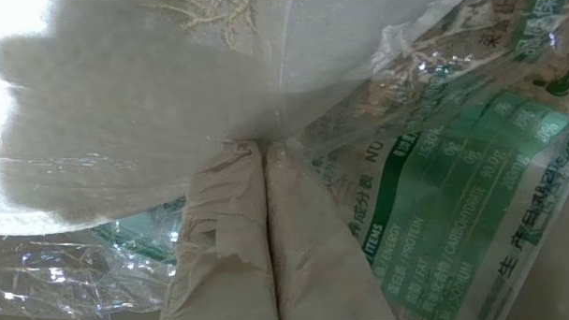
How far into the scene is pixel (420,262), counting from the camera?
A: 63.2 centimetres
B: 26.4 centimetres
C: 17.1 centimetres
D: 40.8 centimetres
C: 17.1 centimetres
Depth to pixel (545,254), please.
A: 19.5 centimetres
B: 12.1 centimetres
A: 19.5 centimetres
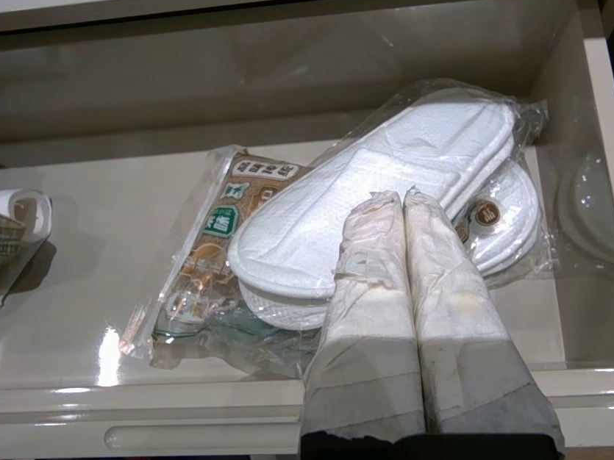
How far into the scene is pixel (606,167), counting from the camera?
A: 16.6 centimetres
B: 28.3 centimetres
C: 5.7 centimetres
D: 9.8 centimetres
B: 28.3 centimetres
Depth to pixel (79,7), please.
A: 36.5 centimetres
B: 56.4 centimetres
A: 36.5 centimetres
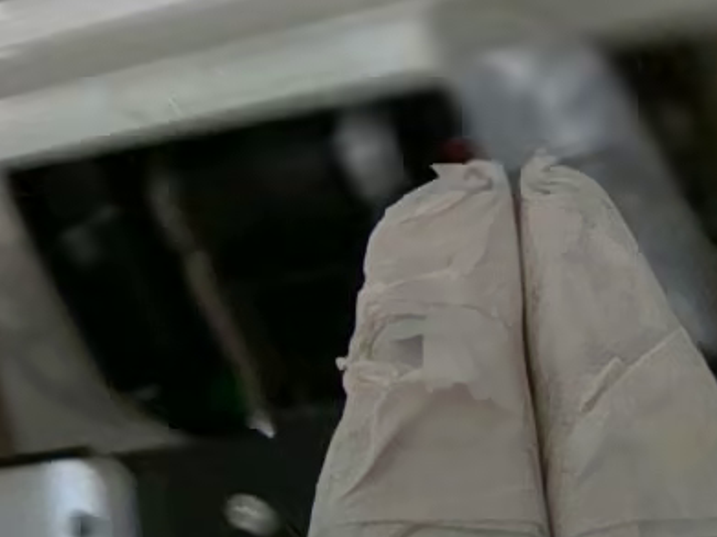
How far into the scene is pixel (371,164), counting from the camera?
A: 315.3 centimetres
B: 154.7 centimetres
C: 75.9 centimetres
C: 75.9 centimetres
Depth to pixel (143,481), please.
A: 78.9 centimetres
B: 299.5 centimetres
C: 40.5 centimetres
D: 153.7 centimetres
C: 40.5 centimetres
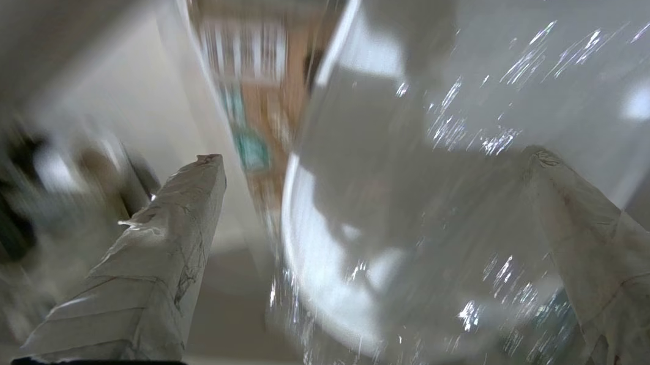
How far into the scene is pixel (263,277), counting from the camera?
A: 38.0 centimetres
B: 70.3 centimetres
A: 38.0 centimetres
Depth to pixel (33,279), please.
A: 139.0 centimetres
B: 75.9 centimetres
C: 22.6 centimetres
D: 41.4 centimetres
D: 41.4 centimetres
